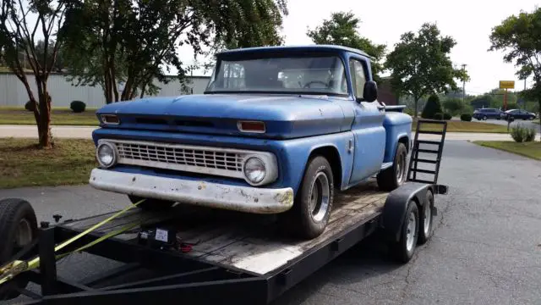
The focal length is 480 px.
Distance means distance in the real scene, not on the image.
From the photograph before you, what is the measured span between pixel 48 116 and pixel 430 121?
9.06 m

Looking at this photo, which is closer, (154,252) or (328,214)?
(154,252)

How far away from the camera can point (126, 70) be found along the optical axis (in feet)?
40.0

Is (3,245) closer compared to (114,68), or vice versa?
(3,245)

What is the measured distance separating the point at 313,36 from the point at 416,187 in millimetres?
31168

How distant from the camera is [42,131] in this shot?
11828 mm

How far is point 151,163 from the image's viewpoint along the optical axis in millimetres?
3828

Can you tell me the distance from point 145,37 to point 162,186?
22.7 ft

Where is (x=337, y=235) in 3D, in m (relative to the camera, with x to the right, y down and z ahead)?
(0.53, 0.65, 3.79)

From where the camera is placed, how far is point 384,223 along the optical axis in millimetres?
4520

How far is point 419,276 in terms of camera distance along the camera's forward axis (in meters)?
4.52

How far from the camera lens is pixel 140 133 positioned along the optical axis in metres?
3.80

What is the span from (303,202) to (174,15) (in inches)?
295

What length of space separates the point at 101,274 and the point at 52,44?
1083 centimetres

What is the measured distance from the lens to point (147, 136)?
147 inches

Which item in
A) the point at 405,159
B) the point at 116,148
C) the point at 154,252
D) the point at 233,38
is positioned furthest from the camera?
the point at 233,38

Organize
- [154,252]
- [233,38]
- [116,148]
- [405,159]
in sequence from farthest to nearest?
[233,38] → [405,159] → [116,148] → [154,252]

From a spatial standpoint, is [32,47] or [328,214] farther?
[32,47]

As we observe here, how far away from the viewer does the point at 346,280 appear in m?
4.38

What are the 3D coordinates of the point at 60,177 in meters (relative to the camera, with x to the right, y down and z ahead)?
(-3.85, 0.46, 8.78)

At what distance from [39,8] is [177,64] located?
2.90m

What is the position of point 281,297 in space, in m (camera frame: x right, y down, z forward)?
(0.09, 1.19, 3.92)

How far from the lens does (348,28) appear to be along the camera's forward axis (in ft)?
113
